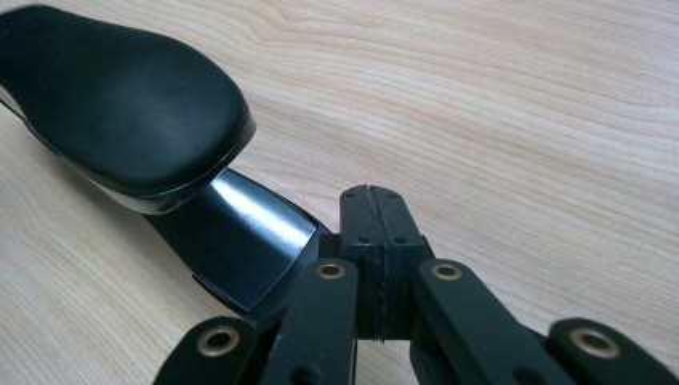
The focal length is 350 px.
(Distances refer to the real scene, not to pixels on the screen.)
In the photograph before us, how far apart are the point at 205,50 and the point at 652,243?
0.878 ft

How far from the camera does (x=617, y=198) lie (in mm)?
145

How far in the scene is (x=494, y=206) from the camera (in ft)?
0.498

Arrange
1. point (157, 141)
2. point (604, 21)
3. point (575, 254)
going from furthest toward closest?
point (604, 21) > point (575, 254) > point (157, 141)

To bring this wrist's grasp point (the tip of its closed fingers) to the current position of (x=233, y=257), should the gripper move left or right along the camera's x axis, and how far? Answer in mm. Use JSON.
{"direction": "left", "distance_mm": 52}

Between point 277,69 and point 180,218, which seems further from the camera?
point 277,69

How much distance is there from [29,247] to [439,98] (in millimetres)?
226

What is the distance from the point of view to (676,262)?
0.426 ft

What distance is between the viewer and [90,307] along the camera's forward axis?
15.4cm

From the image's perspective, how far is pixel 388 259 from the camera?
0.064 m

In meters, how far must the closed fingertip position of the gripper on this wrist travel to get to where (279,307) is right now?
0.046

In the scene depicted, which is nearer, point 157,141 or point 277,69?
point 157,141

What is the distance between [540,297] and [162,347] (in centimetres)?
15.0

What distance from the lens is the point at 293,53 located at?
22.5 cm

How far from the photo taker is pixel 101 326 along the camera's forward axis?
0.149 meters

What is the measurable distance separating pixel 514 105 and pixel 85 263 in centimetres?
22.7

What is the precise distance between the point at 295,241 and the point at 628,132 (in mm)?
161

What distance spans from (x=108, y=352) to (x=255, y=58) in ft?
0.593

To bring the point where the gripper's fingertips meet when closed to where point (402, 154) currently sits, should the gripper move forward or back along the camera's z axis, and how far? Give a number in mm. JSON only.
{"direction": "forward", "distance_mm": 60}

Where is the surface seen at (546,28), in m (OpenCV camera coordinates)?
(0.123, -0.097, 0.204)

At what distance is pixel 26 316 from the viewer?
0.156m

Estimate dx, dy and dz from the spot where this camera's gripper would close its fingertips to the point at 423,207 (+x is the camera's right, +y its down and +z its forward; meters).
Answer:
(0.029, 0.001, 0.044)

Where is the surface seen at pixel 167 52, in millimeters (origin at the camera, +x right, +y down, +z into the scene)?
(-35, -29, 71)

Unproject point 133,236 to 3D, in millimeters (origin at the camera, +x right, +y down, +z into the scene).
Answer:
(-101, 22, 171)

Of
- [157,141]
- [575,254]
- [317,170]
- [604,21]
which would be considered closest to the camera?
[157,141]

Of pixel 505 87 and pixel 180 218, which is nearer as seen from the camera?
pixel 180 218

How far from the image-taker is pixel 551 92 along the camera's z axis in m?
0.179
